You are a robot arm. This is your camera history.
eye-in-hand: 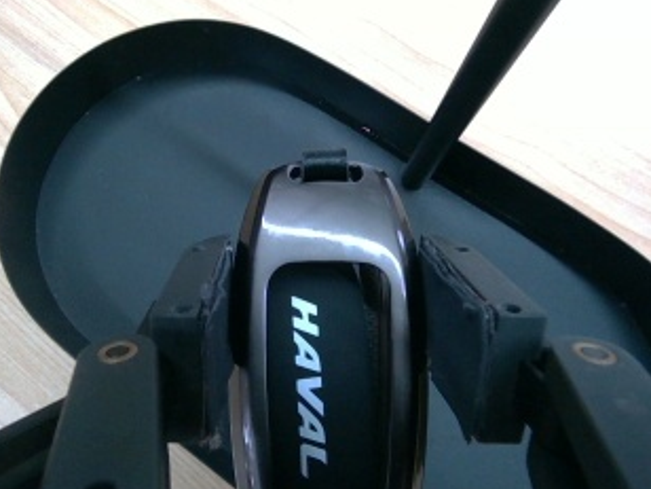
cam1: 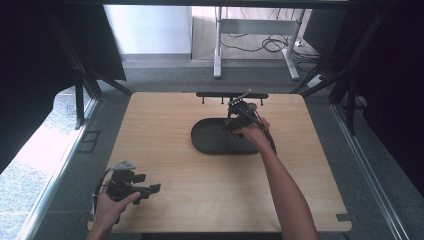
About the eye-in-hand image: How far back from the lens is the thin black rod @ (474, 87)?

140 mm

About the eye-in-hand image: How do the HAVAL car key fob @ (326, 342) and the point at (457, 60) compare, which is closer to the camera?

The HAVAL car key fob @ (326, 342)

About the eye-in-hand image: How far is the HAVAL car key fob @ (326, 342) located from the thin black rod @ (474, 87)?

94 mm

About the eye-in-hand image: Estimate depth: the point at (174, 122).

216 mm

